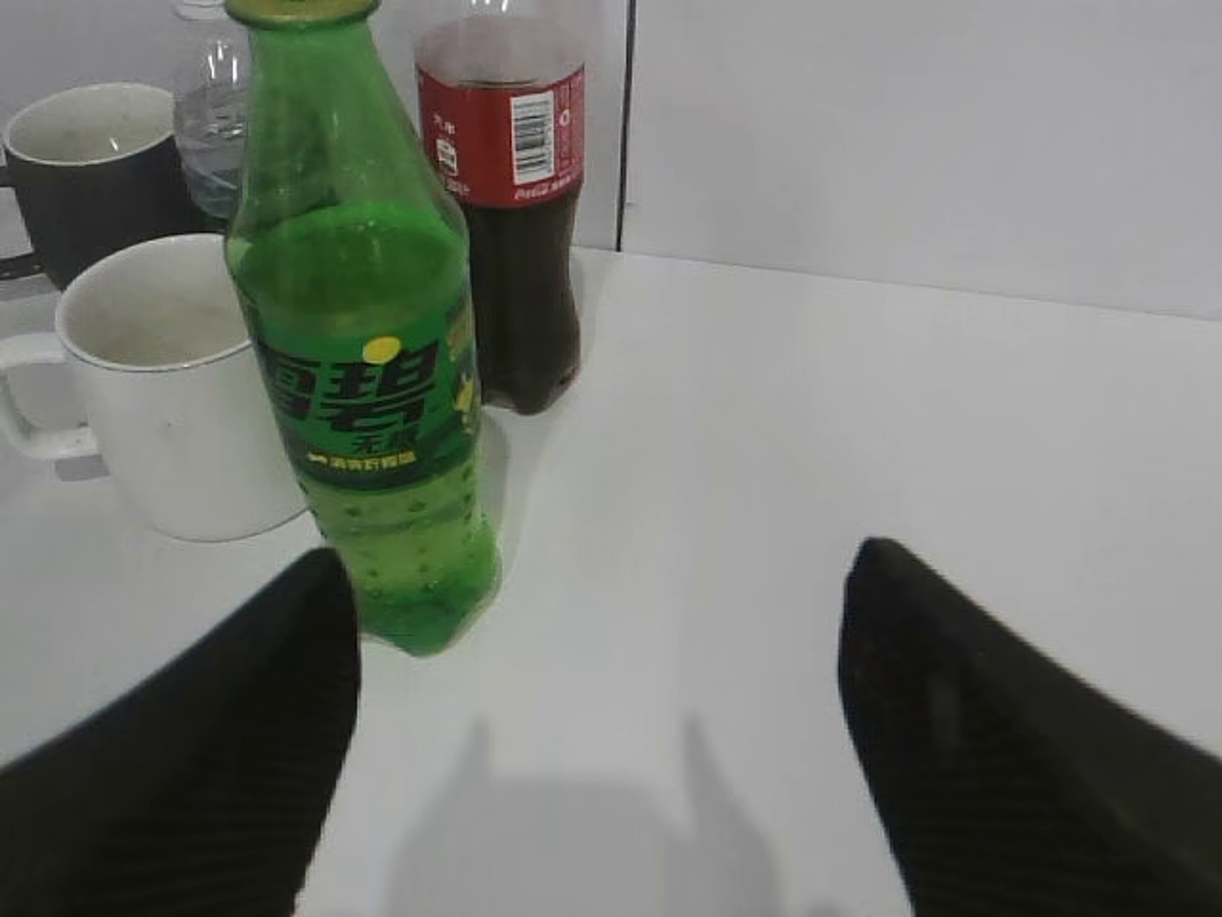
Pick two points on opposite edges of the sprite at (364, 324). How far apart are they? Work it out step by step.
Physical size: about 5.5 cm
Endpoints: (251, 335), (472, 314)
Size in pixels = sqrt((472 - 251)^2 + (335 - 314)^2) = 222 px
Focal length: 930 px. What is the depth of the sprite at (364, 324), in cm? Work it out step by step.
Distance from the camera = focal length * physical size / size in pixels = 930 * 5.5 / 222 = 23.0 cm
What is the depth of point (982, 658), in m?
0.086
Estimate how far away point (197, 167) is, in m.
0.357
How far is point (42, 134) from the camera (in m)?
0.422
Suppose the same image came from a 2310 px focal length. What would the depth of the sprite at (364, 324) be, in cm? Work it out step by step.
Distance from the camera = focal length * physical size / size in pixels = 2310 * 5.5 / 222 = 57.2 cm
